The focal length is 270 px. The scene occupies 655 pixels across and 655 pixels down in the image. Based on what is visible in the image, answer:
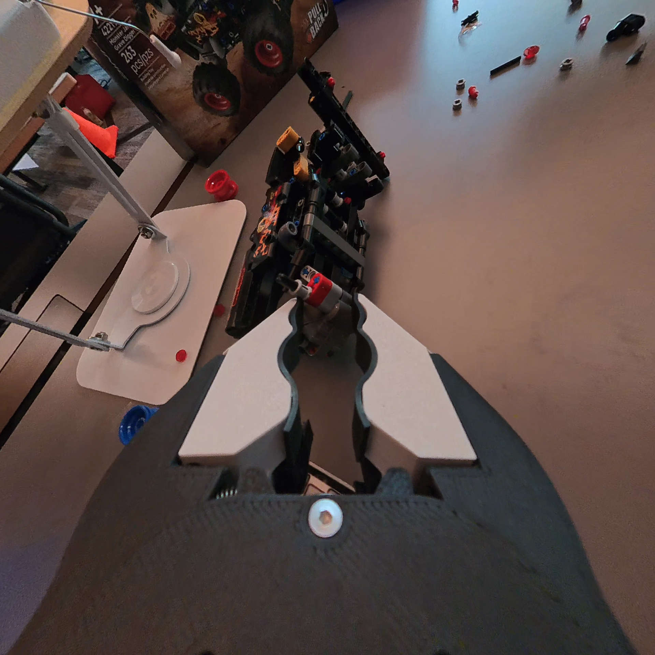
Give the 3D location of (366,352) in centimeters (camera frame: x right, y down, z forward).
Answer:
(1.4, 0.9, 10.0)

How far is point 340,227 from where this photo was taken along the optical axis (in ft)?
0.61

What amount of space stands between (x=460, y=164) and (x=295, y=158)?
0.14 meters

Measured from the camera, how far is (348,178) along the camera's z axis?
19.5cm

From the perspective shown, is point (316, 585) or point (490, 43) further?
point (490, 43)

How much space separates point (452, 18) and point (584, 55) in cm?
15.3

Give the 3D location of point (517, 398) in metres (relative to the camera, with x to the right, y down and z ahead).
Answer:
(0.105, 0.039, 0.151)

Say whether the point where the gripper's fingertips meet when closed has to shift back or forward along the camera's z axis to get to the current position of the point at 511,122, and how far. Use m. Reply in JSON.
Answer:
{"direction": "forward", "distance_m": 0.066}

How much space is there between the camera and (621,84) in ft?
0.64

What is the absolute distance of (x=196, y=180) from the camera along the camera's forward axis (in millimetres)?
361

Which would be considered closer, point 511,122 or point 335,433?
point 335,433

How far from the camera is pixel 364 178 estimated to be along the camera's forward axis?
0.637ft

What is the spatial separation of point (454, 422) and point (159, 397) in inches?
9.90

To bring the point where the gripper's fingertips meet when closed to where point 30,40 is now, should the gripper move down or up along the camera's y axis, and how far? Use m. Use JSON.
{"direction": "up", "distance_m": 0.155}

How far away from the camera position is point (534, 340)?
6.24 inches

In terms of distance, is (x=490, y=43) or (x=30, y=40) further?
(x=490, y=43)

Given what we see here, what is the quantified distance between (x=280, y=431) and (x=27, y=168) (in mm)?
4551

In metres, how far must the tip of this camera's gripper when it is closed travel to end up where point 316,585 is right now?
0.12

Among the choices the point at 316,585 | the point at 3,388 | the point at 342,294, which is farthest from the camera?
the point at 3,388

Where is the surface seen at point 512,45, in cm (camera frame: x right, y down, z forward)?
(16.6, -25.2, 24.6)

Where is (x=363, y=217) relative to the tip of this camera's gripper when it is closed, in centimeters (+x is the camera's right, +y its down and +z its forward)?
(3.1, -8.0, 8.6)

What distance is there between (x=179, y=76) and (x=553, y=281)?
1.314 ft

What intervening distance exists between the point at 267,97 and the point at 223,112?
0.07 metres

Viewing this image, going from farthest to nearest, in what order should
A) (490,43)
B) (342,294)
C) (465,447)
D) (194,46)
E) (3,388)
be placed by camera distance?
(3,388)
(194,46)
(490,43)
(342,294)
(465,447)

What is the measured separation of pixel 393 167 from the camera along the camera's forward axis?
24.5cm

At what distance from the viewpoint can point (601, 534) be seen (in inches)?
4.80

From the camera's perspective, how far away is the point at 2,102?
0.16m
